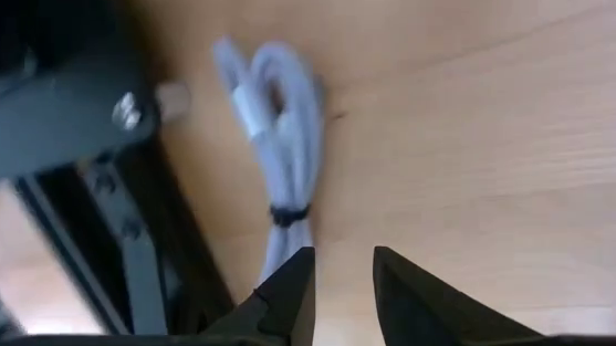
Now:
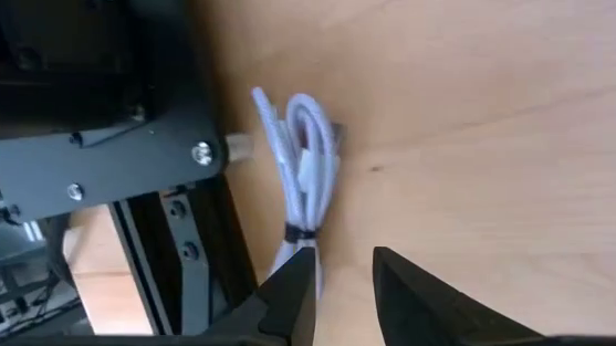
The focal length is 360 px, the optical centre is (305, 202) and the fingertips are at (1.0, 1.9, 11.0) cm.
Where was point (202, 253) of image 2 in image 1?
[144, 230]
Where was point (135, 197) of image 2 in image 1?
[43, 169]
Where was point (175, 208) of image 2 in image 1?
[101, 181]
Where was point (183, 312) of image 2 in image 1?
[131, 298]
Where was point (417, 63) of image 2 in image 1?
out of view
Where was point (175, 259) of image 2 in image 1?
[108, 238]
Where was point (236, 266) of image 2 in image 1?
[186, 240]
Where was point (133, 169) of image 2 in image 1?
[33, 137]
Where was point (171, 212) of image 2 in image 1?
[97, 186]
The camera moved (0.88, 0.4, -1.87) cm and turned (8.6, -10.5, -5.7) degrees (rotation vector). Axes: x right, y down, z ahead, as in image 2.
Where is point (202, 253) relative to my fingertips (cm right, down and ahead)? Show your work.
Same point in image 1: (144, 230)
Lens distortion: small
Without the rotation = (144, 230) rotated by (-8.6, 10.5, 5.7) degrees = (211, 270)
Disparity in y = 270 - 253 = 17 px
Pixels from centre = 270 - 202 = 68 px
Depth = (focal length × move down - pixels from centre × move ahead) / disparity = (360 × 0.4 - 68 × (-1.87)) / 17 = (144 - (-127.16)) / 17 = 271.16 / 17 = 16.0 cm
Right of the camera = (x - centre x) × depth / focal length = (202 - 305) × 16.0 / 360 = -4.6 cm
Down from the camera = (y - centre y) × depth / focal length = (253 - 202) × 16.0 / 360 = 2.3 cm
Offset = (right, down, depth) - fingertips = (-4.6, 2.3, 16.0) - (1.0, 1.9, 11.0) = (-5.6, 0.4, 5.0) cm
Between the fingers? no
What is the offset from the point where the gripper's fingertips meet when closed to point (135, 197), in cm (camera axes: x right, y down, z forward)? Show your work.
Same point in image 1: (43, 169)
Lens distortion: small
Without the rotation = (43, 169) rotated by (-8.6, 10.5, 5.7) degrees = (136, 204)
Disparity in y = 204 - 197 = 7 px, too small to triangulate
Depth ≈ 18.8 cm
Right of the camera = (x - centre x) × depth / focal length = (135 - 305) × 18.8 / 360 = -8.9 cm
Down from the camera = (y - centre y) × depth / focal length = (197 - 202) × 18.8 / 360 = -0.3 cm
Offset = (right, down, depth) - fingertips = (-8.9, -0.3, 18.8) - (1.0, 1.9, 11.0) = (-9.9, -2.2, 7.8) cm
Between the fingers? no
